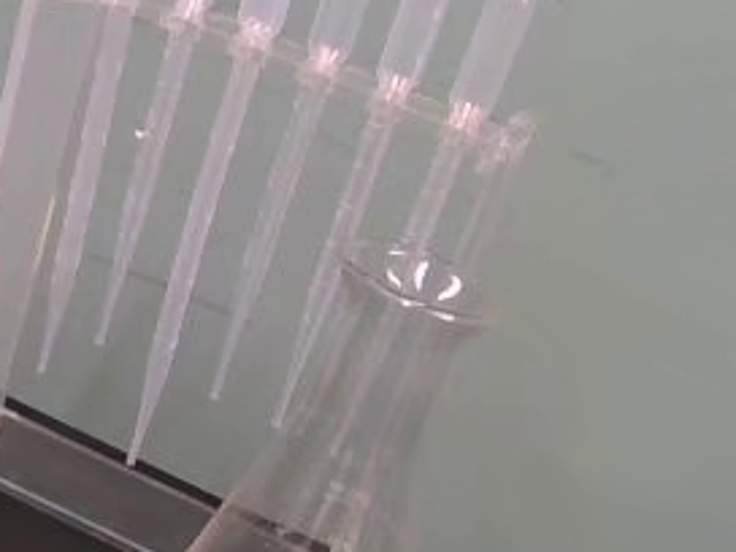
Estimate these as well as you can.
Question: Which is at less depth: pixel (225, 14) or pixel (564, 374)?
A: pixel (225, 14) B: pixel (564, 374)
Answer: A

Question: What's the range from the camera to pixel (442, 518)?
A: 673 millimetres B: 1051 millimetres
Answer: A

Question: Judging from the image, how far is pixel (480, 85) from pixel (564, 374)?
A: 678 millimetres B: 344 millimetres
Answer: B

